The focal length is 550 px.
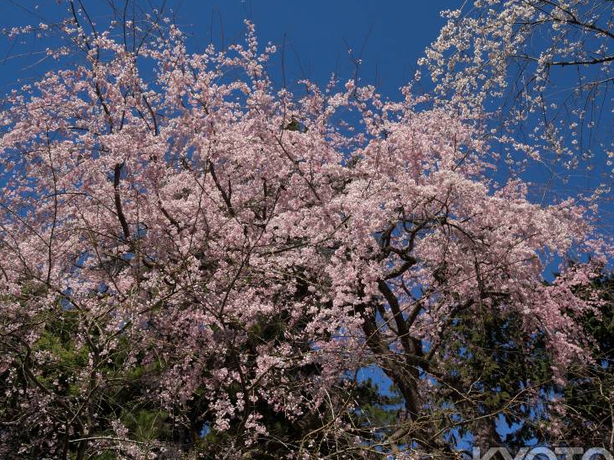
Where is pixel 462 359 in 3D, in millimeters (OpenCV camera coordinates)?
(2176, 1808, 7679)

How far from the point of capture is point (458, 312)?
758 cm

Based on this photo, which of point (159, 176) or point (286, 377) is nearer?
point (286, 377)

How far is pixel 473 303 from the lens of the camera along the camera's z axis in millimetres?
7182

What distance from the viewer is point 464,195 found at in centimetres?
665

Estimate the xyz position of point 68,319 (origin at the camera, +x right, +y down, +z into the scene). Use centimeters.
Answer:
(-157, 59, 370)

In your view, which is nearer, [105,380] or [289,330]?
[105,380]

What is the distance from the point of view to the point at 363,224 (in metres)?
6.13

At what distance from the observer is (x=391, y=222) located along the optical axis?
22.6ft

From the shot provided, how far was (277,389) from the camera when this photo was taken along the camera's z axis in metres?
4.81

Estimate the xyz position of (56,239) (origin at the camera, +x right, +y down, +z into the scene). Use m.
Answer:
(-2.40, 0.09, 5.40)

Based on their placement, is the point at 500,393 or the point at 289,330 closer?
the point at 289,330

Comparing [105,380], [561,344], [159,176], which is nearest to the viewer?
[105,380]

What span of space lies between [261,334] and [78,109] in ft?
10.7

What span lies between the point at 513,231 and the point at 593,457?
11.5ft

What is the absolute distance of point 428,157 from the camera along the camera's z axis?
24.6 ft

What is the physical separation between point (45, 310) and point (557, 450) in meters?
4.85

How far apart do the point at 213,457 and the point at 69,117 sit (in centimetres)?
435

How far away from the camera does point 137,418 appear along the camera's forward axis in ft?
25.4

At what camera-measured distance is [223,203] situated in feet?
21.0

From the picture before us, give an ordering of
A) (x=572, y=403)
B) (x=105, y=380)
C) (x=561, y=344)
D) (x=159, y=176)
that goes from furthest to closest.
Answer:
(x=572, y=403) > (x=561, y=344) > (x=159, y=176) > (x=105, y=380)

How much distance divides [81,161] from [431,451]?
4656mm

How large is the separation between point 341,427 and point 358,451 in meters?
0.71
